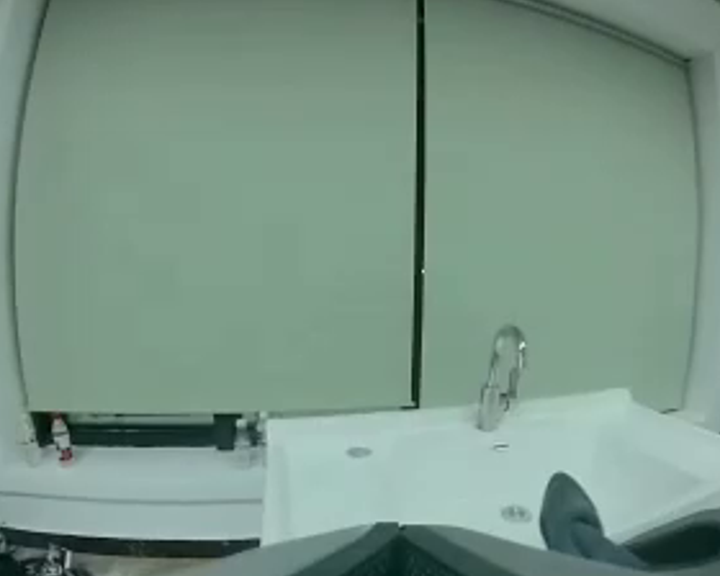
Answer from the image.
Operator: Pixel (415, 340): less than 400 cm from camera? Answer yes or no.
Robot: yes
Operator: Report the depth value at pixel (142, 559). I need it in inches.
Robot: Approximately 47.9 in.
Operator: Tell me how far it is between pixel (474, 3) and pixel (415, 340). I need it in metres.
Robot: Around 1.579 m, point to point.
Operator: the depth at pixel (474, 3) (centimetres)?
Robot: Its depth is about 158.4 cm.
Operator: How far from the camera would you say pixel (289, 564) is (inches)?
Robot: About 3.1 in from the camera.
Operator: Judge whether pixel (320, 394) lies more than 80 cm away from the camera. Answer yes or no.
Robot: yes
